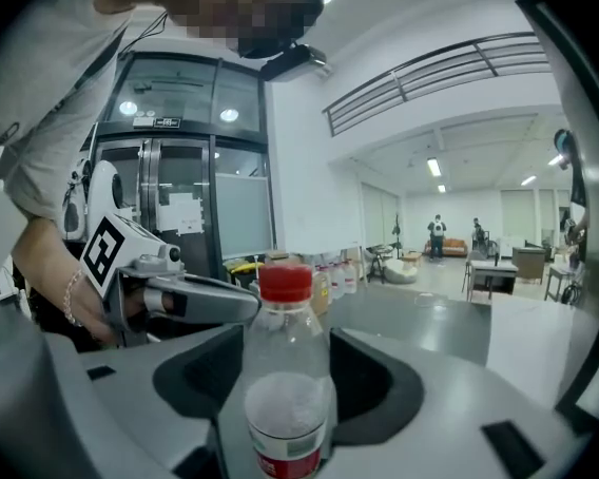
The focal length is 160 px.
depth to pixel column 399, row 158 (m): 3.4
pixel column 377, row 276 observed depth (m): 3.9
depth of pixel column 295, row 133 (m): 2.6
greater camera distance (pixel column 350, row 172, pixel column 300, row 218): pixel column 350, row 172
depth to pixel column 347, row 129 (m): 2.7
